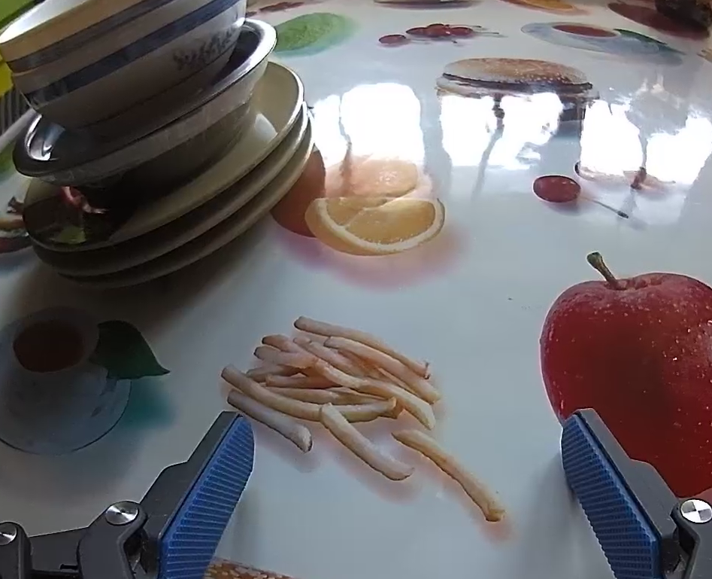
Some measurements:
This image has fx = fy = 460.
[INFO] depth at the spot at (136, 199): 16.7 centimeters
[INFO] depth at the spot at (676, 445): 10.4 centimeters
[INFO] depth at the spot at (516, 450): 11.5 centimeters
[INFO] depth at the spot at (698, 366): 11.7 centimeters
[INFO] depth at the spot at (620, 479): 7.6 centimeters
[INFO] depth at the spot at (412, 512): 10.9 centimeters
